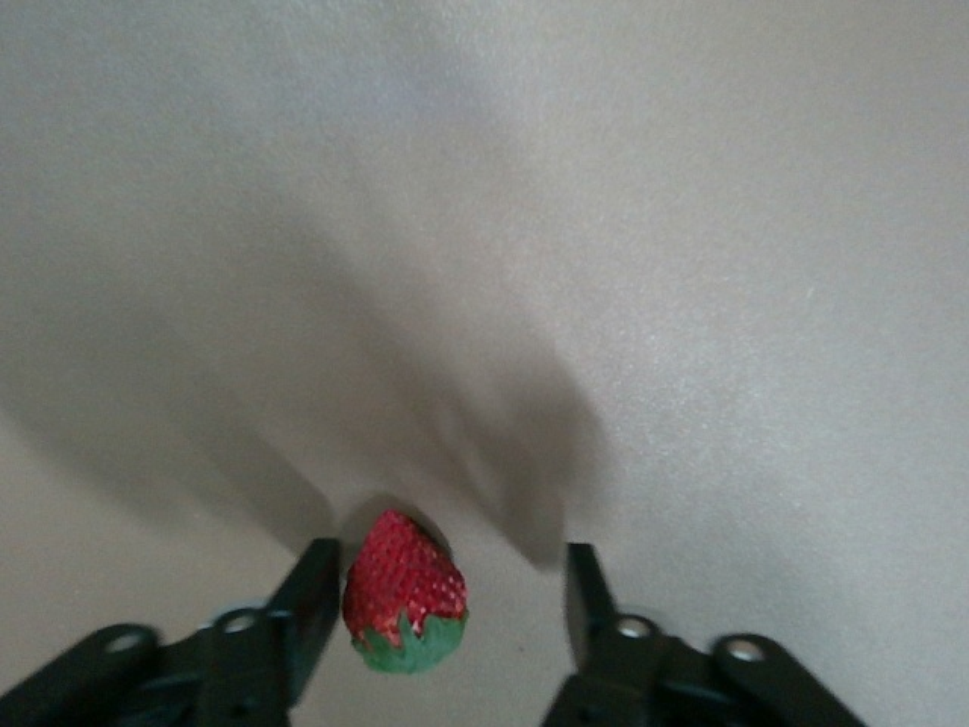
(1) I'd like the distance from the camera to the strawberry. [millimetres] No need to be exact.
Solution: 139
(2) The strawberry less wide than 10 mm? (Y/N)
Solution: N
